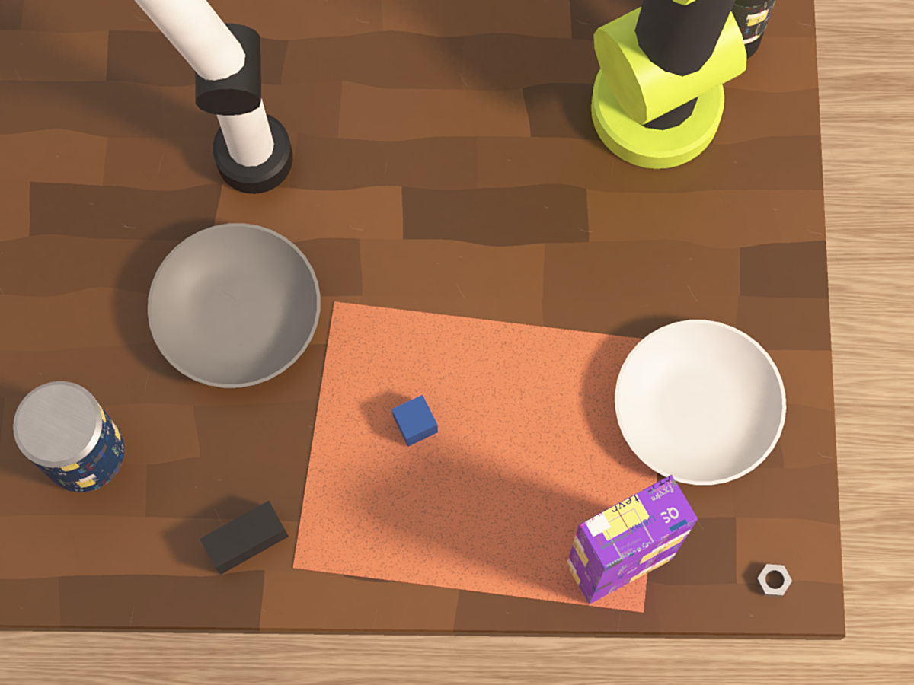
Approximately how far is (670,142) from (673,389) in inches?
8.95

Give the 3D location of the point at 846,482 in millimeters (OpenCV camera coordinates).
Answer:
(533, 191, 2446)

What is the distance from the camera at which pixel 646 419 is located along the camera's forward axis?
1587 mm

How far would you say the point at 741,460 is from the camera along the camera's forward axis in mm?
1565

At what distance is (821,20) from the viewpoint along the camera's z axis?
2643 mm

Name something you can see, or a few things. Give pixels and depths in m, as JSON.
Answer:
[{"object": "block", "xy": [244, 537], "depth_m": 1.533}, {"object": "can", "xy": [68, 436], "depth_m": 1.482}]

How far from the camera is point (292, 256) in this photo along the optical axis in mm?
1616

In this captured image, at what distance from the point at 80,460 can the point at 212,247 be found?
0.251 meters

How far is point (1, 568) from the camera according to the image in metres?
1.562

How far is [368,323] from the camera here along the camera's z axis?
5.319ft

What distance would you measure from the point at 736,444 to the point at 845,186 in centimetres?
108.3

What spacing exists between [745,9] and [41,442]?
0.718 m

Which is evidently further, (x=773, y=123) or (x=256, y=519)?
(x=773, y=123)

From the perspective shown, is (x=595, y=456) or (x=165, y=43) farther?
(x=165, y=43)

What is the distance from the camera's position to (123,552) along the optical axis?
5.134 ft

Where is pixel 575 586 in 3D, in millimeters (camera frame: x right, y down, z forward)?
(103, 212, 1552)

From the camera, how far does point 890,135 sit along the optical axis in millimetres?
2590
